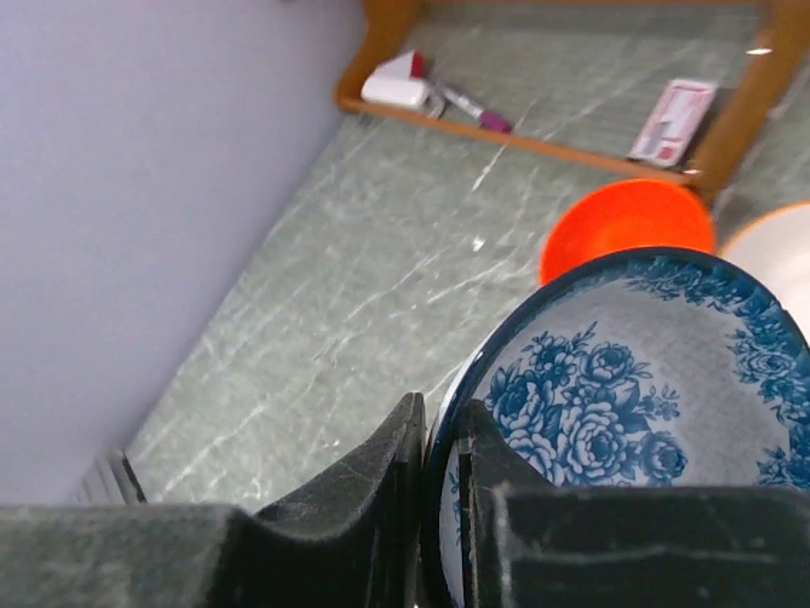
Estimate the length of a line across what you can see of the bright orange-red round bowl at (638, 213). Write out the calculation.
Actual size ≈ 10.5 cm
Edges: (548, 239), (707, 208)
Size in pixels = √((707 - 548)² + (239 - 208)²) = 162 px
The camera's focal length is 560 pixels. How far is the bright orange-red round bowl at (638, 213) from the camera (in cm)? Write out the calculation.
Distance = focal length · actual size / size in pixels = 560 · 10.5 / 162 = 36.3 cm
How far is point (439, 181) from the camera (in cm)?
57.0
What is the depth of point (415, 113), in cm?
59.2
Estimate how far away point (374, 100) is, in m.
0.63
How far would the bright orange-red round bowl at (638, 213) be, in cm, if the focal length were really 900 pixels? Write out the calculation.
Distance = focal length · actual size / size in pixels = 900 · 10.5 / 162 = 58.3 cm
